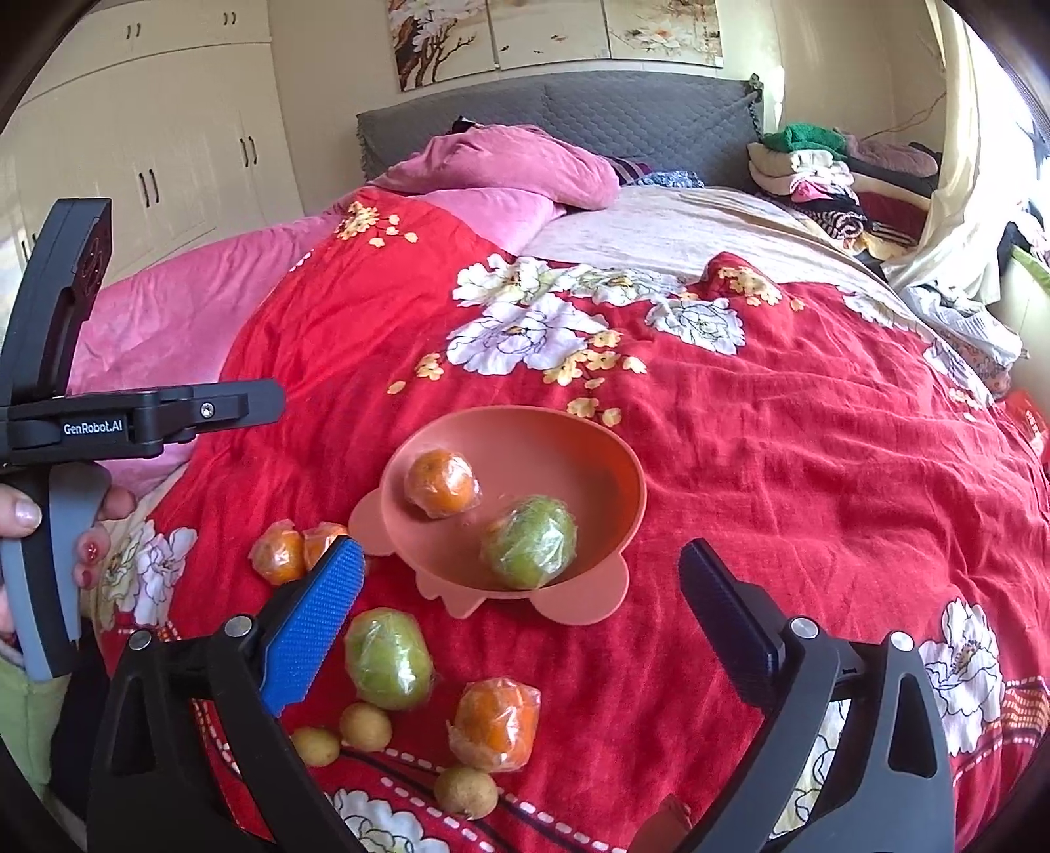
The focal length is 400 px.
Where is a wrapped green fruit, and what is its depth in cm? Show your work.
Location: (531, 542)
Edge pixels: (507, 511), (559, 575)
Size in the image = √((559 - 507)² + (575 - 511)²) = 82 px
Physical size ≈ 3.9 cm
Distance = focal length · physical size / size in the image = 400 · 3.9 / 82 = 19.0 cm
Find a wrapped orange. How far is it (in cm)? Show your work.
Location: (440, 482)
Edge pixels: (423, 452), (454, 515)
Size in the image = √((454 - 423)² + (515 - 452)²) = 70 px
Physical size ≈ 4.2 cm
Distance = focal length · physical size / size in the image = 400 · 4.2 / 70 = 24.0 cm
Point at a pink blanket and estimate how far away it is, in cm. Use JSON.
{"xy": [216, 308], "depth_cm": 35.0}
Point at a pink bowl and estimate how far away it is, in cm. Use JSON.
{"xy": [578, 441], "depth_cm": 25.5}
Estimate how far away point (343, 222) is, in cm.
44.4
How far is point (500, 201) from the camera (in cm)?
64.1
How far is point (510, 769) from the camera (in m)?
0.116
